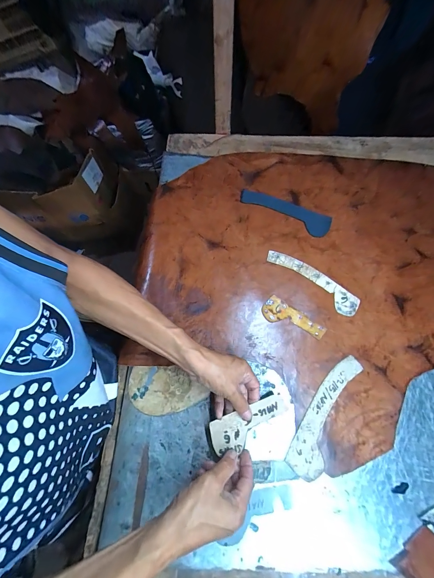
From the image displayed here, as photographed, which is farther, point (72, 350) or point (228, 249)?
point (228, 249)

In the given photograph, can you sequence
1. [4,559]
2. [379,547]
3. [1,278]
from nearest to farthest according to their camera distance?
1. [1,278]
2. [4,559]
3. [379,547]

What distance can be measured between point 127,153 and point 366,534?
1598 mm

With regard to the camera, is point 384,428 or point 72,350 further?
point 384,428

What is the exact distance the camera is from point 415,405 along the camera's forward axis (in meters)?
0.420

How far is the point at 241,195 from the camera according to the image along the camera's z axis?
22.36 inches

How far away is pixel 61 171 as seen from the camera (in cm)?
137.9

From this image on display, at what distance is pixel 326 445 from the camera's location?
1.299 feet

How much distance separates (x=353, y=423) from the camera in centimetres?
40.8

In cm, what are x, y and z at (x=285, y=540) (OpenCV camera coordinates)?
(9.8, 36.0, 35.4)

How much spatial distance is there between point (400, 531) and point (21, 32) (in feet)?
6.810

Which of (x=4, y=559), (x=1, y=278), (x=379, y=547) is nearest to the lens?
(x=1, y=278)

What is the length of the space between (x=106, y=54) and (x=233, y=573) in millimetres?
1840

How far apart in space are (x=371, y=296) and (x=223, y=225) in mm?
332

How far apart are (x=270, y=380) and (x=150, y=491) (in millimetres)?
246

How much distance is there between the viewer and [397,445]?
1.315ft

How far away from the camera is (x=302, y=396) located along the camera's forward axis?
423 millimetres

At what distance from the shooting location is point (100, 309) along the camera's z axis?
1.137 feet

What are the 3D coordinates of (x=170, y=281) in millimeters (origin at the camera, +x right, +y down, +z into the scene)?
(-92, -16, 490)

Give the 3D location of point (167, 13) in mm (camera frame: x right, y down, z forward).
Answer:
(-217, -1202, 1079)

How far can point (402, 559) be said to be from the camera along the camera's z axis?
0.348 metres

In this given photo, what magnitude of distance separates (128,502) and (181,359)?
224mm
